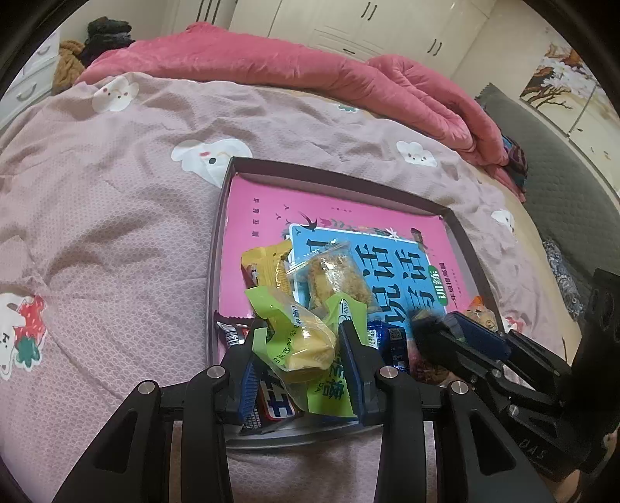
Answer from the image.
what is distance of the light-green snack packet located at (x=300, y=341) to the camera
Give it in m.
~0.108 m
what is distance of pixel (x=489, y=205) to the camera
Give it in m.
~0.425 m
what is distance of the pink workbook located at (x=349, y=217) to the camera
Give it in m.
~0.247 m
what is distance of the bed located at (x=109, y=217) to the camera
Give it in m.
~0.139 m
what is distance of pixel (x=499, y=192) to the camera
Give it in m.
~0.475 m
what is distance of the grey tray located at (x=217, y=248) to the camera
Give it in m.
~0.159 m
